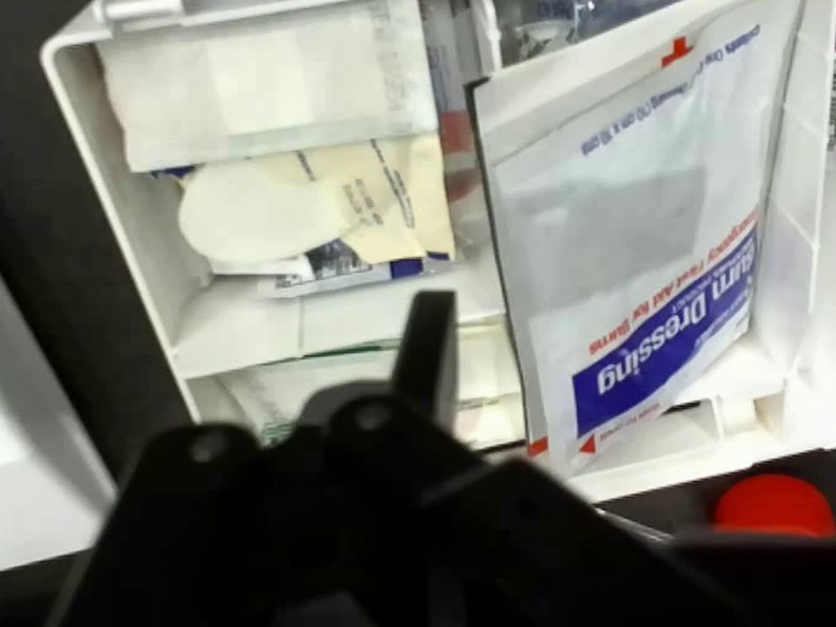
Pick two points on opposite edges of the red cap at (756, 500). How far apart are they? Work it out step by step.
True size ≈ 5.6 cm
Endpoints: (705, 498), (830, 505)
Size in the image = √((830 - 705)² + (505 - 498)²) = 125 px
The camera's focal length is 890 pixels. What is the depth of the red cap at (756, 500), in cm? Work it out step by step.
Depth = focal length × true size / size in the image = 890 × 5.6 / 125 = 39.9 cm
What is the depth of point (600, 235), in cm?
25.1
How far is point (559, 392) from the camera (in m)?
0.271
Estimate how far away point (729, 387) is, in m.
0.316
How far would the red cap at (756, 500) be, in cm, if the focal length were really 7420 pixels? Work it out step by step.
Depth = focal length × true size / size in the image = 7420 × 5.6 / 125 = 332.4 cm
